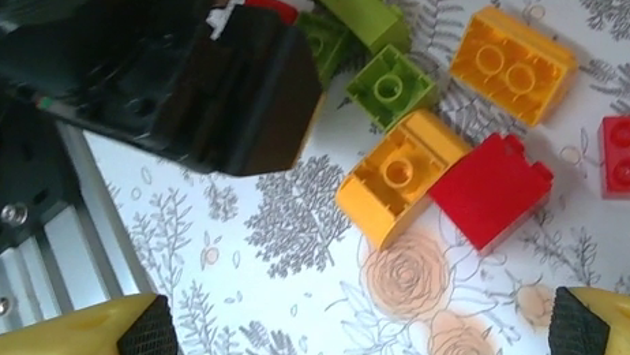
So is the orange brick near [400, 175] left of the fingers, or right of them?

right

How far should the end effector advance along its axis to be level with the orange brick near [400, 175] in m?

0.133

